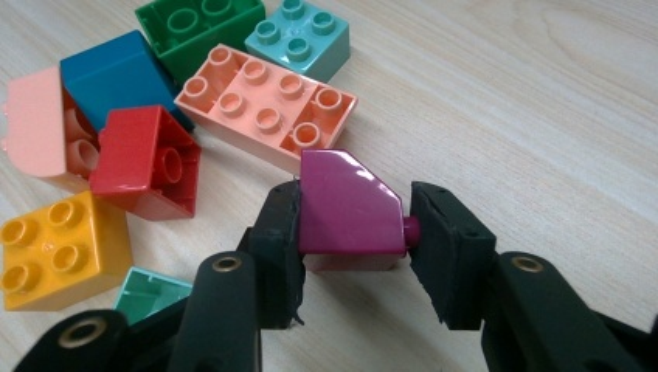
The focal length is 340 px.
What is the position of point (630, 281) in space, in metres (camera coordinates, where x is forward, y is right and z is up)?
(0.111, 0.100, -0.032)

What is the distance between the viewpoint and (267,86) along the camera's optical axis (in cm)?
12.8

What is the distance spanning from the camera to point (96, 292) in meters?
0.121

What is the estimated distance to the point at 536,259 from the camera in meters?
0.066

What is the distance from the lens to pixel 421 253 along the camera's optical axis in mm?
87

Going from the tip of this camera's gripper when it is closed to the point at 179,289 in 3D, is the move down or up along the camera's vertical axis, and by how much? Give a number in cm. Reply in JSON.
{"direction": "down", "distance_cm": 2.5}

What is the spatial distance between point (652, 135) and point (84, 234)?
0.210 metres

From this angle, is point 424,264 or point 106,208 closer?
point 424,264

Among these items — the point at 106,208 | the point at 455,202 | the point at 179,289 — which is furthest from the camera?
the point at 106,208

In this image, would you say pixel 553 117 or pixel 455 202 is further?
pixel 553 117

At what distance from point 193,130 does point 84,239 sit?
0.059m

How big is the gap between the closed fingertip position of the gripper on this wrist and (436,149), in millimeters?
46

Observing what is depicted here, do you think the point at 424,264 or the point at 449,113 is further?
the point at 449,113

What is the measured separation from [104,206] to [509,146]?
0.511 feet

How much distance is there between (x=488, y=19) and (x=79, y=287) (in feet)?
0.649

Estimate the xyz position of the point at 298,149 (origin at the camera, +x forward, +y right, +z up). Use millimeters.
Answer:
(118, -10, 13)

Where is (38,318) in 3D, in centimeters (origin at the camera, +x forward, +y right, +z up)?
(12.3, -10.7, -4.9)

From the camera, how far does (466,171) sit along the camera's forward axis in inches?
5.11

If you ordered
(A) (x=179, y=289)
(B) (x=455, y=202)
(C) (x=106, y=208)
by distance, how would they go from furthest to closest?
(C) (x=106, y=208)
(A) (x=179, y=289)
(B) (x=455, y=202)

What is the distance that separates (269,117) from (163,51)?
56 mm

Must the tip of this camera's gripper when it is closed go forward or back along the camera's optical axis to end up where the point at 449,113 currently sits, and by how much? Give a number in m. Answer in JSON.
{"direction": "forward", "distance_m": 0.027}

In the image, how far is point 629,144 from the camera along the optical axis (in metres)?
0.128

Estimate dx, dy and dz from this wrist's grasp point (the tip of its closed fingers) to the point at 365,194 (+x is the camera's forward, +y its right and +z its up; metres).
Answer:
(-0.025, 0.001, 0.004)

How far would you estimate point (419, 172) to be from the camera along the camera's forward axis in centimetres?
13.1

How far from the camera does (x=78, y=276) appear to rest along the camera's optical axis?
10.8 centimetres

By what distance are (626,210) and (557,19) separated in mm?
91

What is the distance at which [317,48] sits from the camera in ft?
0.440
